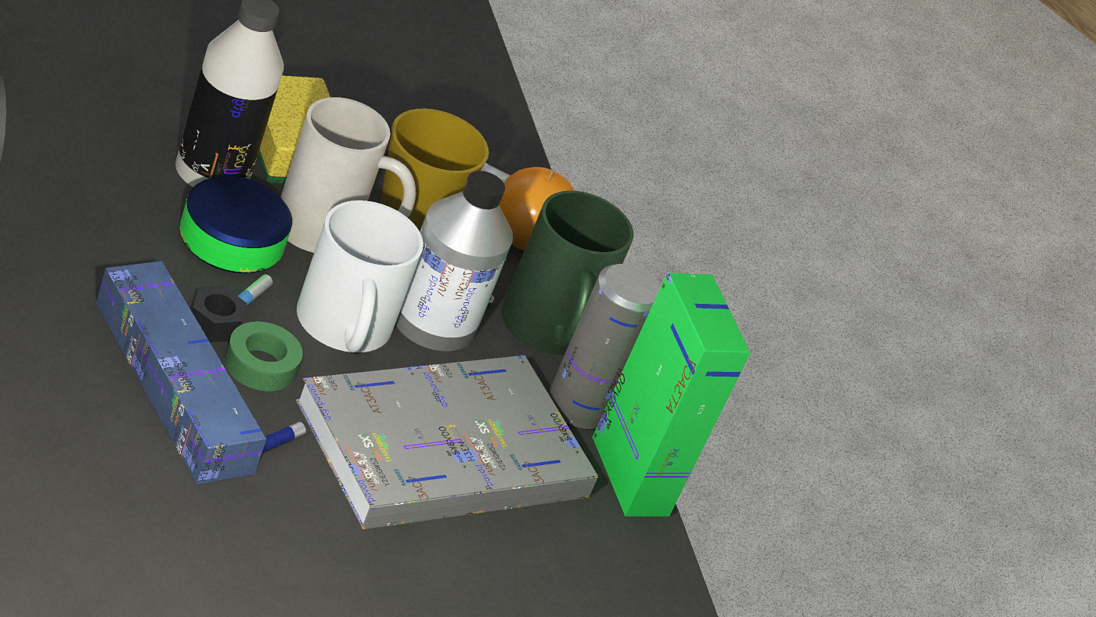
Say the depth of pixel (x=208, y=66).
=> 1.93 metres.
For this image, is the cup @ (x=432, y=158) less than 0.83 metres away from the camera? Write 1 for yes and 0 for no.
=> 0
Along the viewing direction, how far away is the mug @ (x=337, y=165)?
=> 1.92 metres.
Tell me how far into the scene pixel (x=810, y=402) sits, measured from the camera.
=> 3.14 metres.
